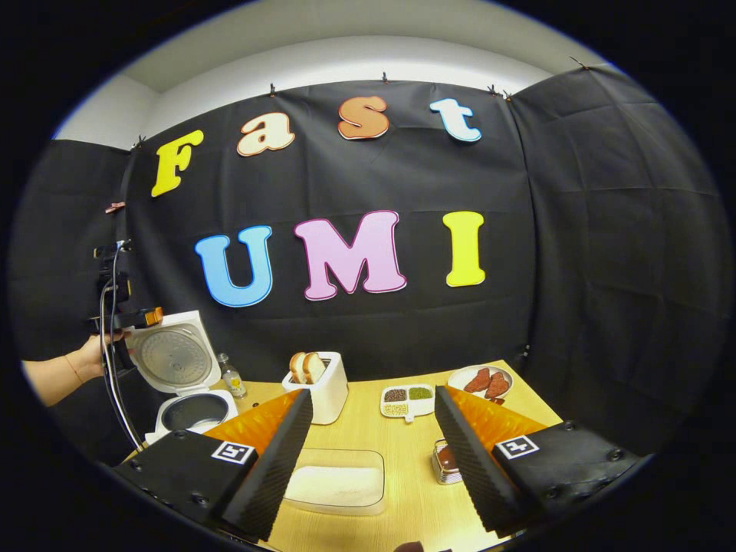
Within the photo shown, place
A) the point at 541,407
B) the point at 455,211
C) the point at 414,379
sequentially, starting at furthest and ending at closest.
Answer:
the point at 455,211
the point at 414,379
the point at 541,407

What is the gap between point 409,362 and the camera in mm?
893

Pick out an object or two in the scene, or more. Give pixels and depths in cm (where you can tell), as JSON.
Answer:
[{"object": "white rice cooker", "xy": [184, 384], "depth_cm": 44.9}, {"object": "light wooden table", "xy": [415, 491]}, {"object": "white toaster", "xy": [326, 390], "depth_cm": 55.1}, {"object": "small bottle", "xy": [230, 377], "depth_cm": 65.8}]

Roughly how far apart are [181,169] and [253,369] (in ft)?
3.343

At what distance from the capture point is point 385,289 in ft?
2.825

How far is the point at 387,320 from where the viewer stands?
0.871 m

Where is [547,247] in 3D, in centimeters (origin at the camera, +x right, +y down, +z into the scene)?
(76.0, -14.3, 83.2)

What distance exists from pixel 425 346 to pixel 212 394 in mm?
751

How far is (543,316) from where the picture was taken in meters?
0.865

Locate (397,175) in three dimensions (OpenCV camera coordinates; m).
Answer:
(0.106, -0.412, 0.820)

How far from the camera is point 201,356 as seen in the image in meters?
0.477

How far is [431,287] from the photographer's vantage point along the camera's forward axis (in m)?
0.864

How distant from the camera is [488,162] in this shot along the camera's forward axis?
0.832 metres

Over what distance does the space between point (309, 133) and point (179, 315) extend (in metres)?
0.821

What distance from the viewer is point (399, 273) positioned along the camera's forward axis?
85.5cm

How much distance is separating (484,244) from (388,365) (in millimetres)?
643

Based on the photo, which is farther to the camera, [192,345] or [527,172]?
[527,172]

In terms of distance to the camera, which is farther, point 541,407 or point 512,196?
point 512,196
